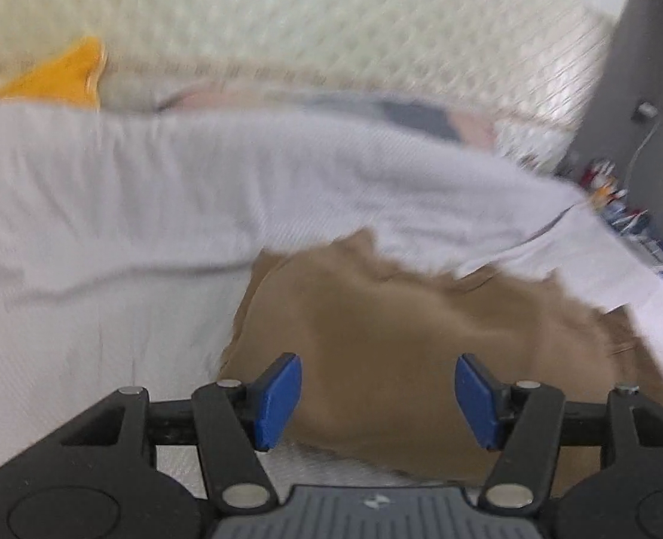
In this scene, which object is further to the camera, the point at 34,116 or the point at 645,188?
the point at 645,188

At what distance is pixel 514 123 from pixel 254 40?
26.42 inches

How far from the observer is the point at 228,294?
1.712 ft

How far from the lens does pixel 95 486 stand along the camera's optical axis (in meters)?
0.061

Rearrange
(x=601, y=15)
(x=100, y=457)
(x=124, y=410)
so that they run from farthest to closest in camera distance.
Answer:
(x=601, y=15) > (x=124, y=410) > (x=100, y=457)

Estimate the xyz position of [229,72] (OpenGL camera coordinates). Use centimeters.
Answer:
(-19.2, 35.4, -75.2)

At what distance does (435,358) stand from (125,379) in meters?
0.294

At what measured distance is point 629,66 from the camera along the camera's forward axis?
1071 millimetres

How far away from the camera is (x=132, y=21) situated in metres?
0.632

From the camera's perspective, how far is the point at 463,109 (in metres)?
0.954

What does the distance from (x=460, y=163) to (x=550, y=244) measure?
269 mm

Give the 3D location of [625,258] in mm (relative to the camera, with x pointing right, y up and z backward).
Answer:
(594, 22, -782)

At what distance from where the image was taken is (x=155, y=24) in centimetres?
65.2

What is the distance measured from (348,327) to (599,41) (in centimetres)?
114.2

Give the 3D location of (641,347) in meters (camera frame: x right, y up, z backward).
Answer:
(0.399, -0.103, -0.481)

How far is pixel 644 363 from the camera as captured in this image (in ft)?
1.525

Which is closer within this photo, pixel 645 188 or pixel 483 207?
pixel 483 207

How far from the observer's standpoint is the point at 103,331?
437 millimetres

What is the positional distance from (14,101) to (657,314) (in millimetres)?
1168

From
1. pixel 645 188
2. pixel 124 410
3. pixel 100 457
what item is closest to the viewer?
pixel 100 457

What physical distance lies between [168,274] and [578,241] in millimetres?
749

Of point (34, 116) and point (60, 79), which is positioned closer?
point (34, 116)

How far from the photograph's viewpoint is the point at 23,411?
1.100ft
